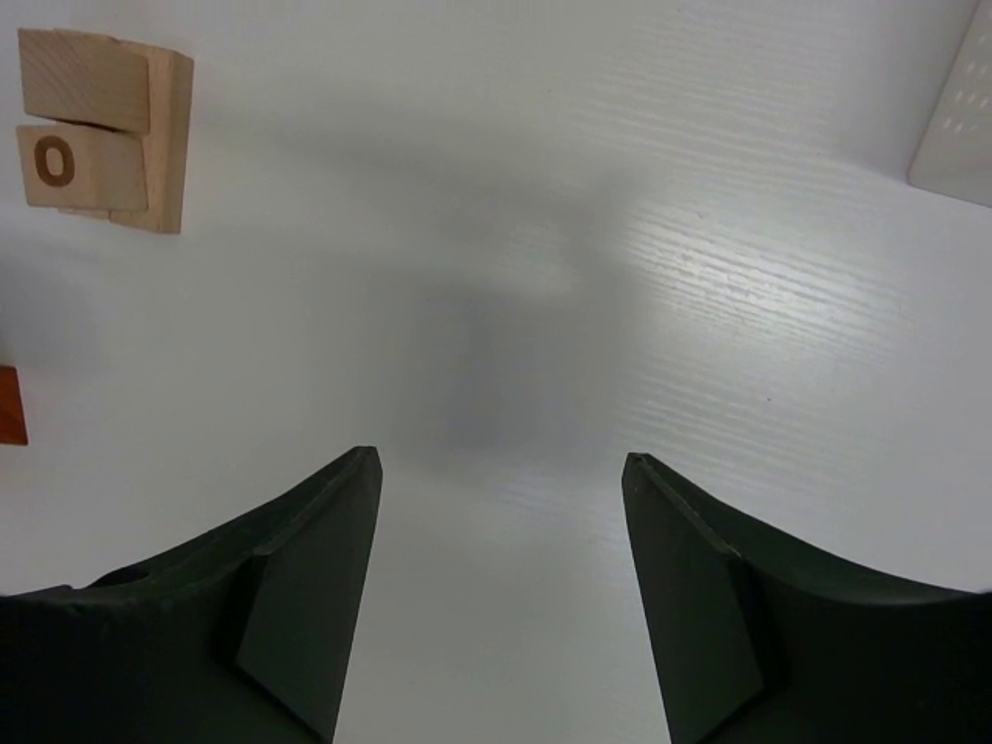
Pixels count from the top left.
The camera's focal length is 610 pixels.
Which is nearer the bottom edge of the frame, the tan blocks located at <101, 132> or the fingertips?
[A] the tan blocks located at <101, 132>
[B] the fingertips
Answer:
B
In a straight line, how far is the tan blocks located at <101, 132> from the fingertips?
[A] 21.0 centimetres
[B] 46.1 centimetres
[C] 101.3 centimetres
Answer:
A
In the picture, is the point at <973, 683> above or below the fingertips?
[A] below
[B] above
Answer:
A
